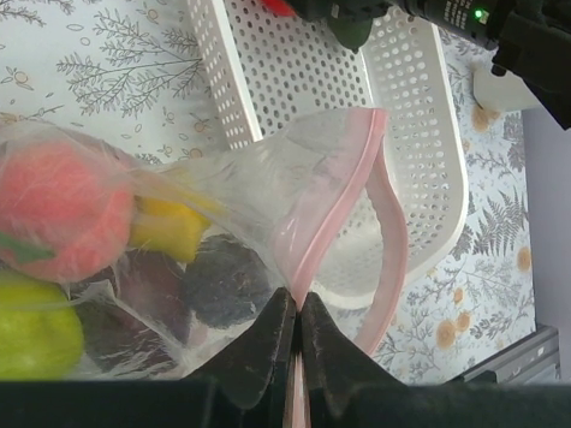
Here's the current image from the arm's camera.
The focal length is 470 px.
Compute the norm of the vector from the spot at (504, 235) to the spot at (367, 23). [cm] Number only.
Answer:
39.1
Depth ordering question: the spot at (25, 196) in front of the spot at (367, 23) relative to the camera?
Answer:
Yep
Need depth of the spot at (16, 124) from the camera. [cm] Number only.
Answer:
33.5
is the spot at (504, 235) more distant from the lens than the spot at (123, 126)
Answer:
Yep
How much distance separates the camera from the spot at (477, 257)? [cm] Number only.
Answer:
65.0
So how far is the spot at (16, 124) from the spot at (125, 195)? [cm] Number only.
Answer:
13.5
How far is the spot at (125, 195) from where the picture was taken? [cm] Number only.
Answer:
26.1
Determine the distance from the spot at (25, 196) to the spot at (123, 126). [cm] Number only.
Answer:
15.9
